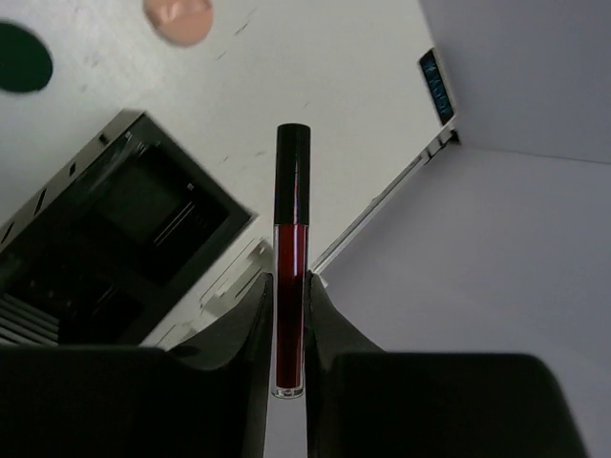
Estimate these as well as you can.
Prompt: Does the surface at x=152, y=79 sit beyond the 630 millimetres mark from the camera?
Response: no

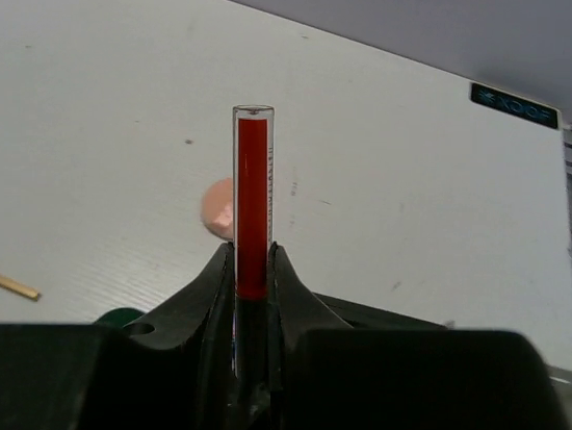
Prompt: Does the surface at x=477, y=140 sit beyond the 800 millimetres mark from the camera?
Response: no

